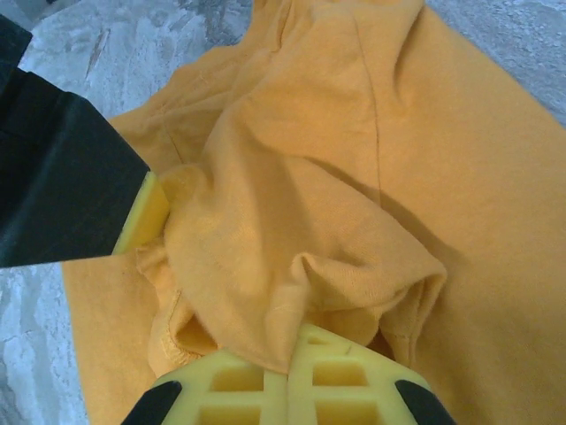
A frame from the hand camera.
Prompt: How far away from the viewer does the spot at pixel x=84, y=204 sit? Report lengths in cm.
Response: 11.2 centimetres

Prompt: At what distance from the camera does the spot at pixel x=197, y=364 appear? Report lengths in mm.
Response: 70 millimetres

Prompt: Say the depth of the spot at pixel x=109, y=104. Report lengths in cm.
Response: 26.0 centimetres

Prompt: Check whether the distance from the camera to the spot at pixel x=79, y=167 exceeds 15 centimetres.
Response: no

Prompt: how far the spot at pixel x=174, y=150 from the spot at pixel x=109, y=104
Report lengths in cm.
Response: 9.8 centimetres

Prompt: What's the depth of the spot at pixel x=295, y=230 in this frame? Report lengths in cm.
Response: 13.0 centimetres

